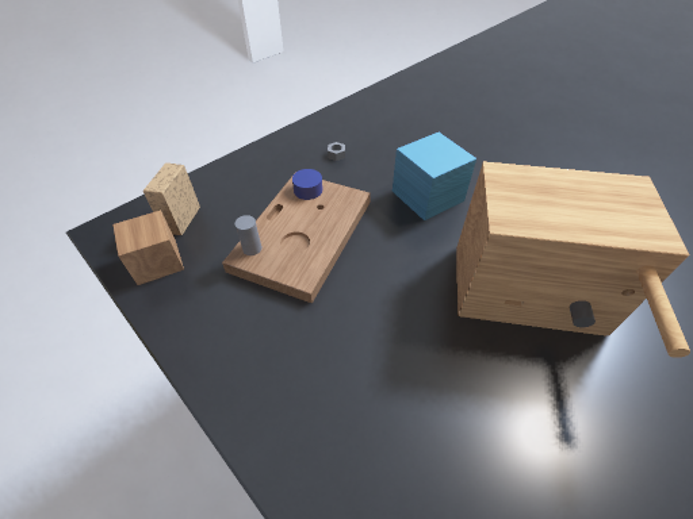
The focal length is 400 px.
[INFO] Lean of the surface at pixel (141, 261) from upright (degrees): 0 deg
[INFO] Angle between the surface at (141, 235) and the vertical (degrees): 90 deg
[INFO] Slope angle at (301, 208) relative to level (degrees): 0 deg
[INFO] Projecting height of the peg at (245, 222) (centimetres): 3 centimetres
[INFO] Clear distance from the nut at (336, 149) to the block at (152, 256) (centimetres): 19 centimetres
